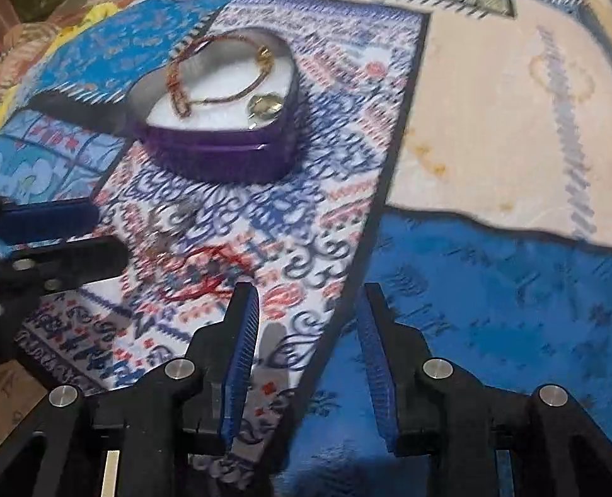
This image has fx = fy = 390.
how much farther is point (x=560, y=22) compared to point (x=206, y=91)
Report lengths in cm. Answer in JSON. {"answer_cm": 5}
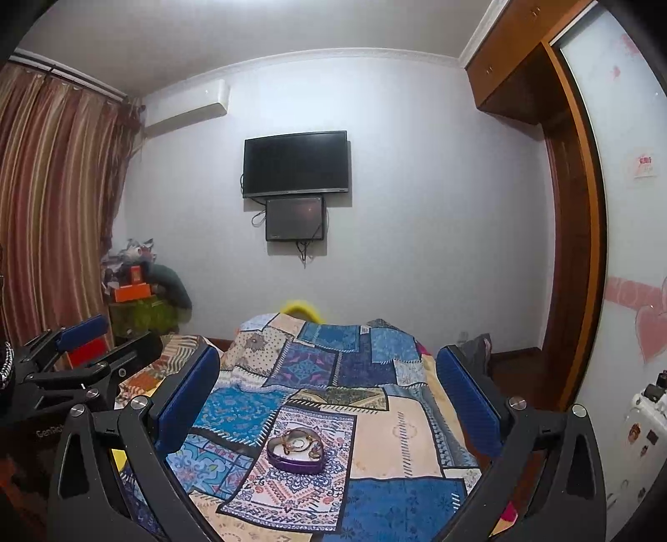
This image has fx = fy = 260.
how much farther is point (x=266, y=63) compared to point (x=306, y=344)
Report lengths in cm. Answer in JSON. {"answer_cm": 61}
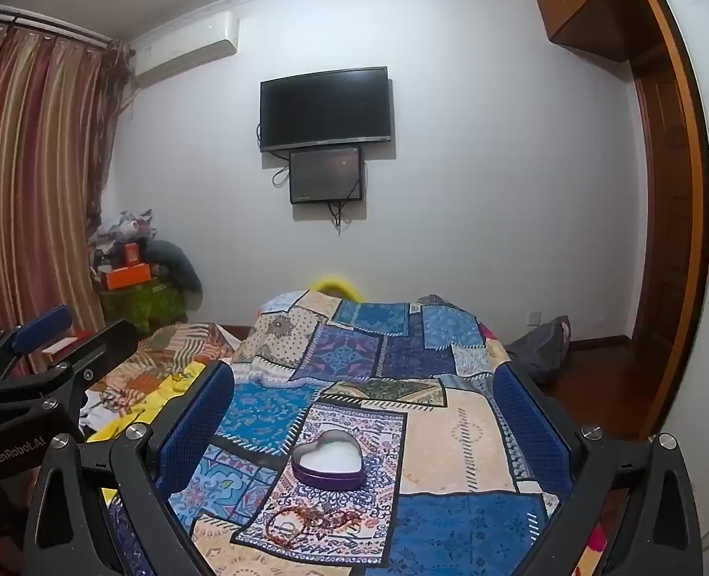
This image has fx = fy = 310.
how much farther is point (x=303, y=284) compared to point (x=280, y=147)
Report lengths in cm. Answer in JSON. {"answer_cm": 26}
